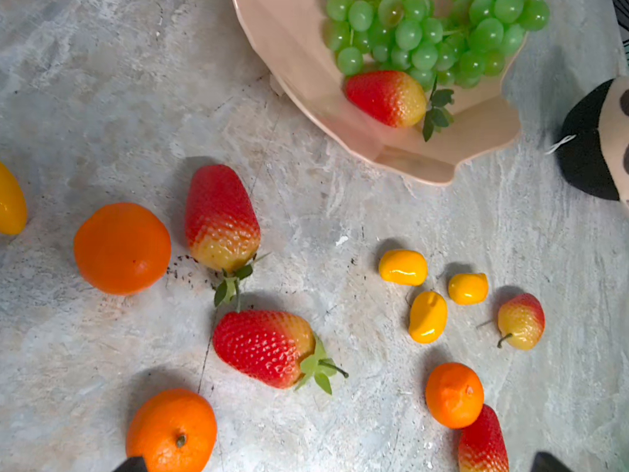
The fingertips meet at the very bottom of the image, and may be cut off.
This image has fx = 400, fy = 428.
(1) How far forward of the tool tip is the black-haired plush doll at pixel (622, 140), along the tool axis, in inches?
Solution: 12.2 in forward.
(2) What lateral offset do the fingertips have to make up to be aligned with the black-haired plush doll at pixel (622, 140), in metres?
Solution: 0.266 m to the right or so.
